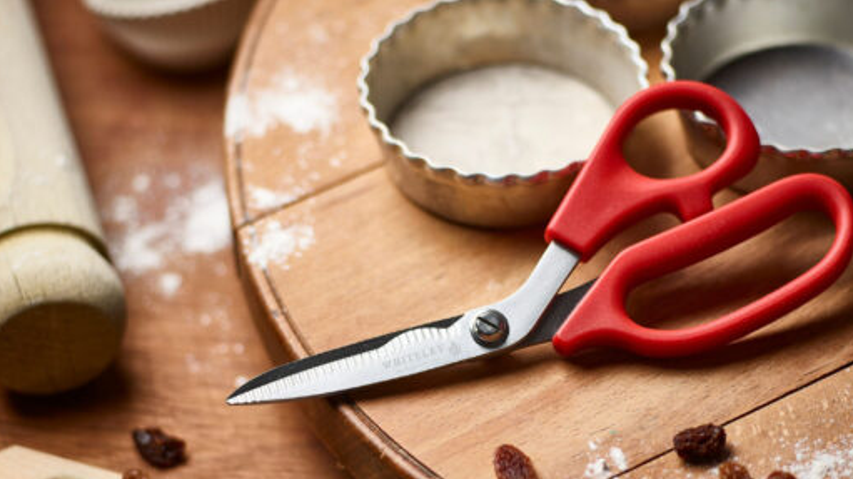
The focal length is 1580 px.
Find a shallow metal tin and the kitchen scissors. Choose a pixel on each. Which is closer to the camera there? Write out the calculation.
Shallow metal tin: at (483, 47), depth ~ 56.4 cm
Kitchen scissors: at (633, 266), depth ~ 48.1 cm
Depths: 48.1 < 56.4
Closer: kitchen scissors
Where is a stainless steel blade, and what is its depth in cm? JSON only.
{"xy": [414, 344], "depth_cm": 47.9}
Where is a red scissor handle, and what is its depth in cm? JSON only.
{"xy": [700, 246], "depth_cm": 48.2}
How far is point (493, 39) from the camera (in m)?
0.563
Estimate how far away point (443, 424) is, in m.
0.474
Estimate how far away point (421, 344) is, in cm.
47.8
